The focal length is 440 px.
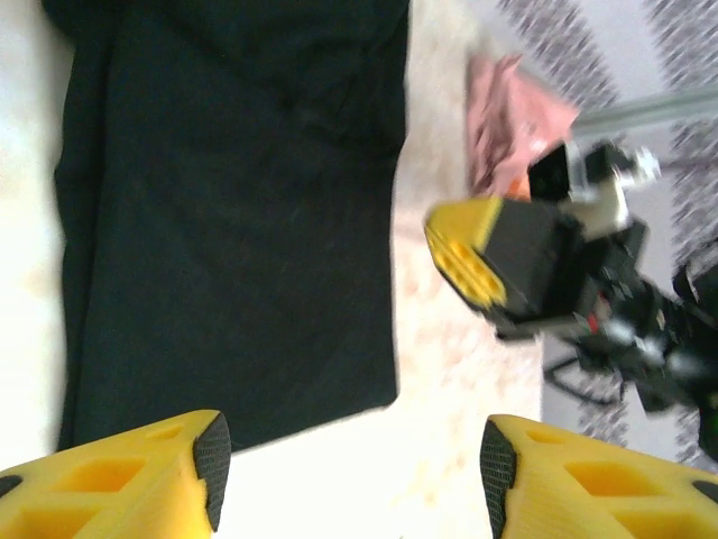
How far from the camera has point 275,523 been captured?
293 mm

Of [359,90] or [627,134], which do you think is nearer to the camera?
[359,90]

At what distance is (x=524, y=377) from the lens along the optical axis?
0.643 meters

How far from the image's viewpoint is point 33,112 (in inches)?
7.68

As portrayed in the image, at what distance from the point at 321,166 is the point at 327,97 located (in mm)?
53

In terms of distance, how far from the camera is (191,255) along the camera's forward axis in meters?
0.243

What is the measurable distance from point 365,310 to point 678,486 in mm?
300

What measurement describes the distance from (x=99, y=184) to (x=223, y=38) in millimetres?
119

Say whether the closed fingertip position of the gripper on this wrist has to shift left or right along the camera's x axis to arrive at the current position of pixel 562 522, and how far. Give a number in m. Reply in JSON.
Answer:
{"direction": "right", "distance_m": 0.029}

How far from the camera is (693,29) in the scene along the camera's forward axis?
0.535m

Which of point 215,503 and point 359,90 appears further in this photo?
point 359,90

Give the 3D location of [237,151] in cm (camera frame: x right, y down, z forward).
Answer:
(-7.0, -7.5, 26.9)

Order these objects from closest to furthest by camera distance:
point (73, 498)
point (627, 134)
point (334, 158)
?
point (73, 498)
point (334, 158)
point (627, 134)

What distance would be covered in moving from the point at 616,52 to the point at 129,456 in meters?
0.721

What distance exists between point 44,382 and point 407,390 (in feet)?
0.970

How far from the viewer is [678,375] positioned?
0.247m

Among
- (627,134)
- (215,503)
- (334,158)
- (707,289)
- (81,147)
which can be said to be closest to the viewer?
(215,503)

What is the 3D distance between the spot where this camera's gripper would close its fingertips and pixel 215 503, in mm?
31

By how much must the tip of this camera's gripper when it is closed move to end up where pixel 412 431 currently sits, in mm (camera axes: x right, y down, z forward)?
(57, 116, 325)

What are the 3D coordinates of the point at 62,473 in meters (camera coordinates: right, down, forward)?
(-0.044, 0.030, 0.066)

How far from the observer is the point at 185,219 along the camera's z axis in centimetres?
24.1

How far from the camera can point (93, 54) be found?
0.681 ft

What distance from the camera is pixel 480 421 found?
1.744ft

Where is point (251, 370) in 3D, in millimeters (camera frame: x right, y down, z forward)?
(-62, 60, 274)

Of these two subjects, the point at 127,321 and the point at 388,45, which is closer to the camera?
the point at 127,321

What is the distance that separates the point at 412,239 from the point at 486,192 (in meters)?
0.145

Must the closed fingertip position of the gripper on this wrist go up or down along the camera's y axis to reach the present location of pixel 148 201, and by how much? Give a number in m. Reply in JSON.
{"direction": "up", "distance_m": 0.071}
